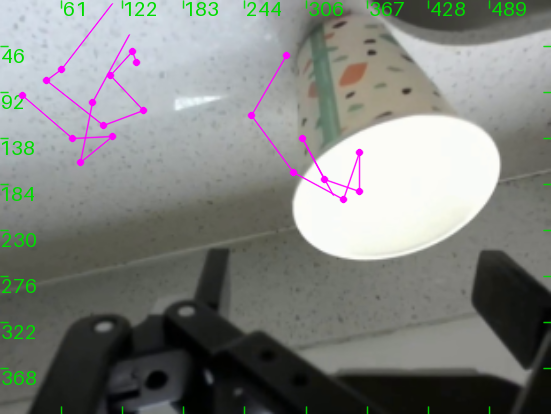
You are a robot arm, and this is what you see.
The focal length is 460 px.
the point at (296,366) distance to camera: 87 millimetres
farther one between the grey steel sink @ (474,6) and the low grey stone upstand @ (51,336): the low grey stone upstand
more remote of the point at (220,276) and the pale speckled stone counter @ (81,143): the pale speckled stone counter @ (81,143)
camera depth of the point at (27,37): 241 millimetres
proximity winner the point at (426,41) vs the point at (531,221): the point at (426,41)
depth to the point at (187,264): 379 millimetres
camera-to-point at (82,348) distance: 97 millimetres
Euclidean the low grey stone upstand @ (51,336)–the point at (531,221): 380 millimetres
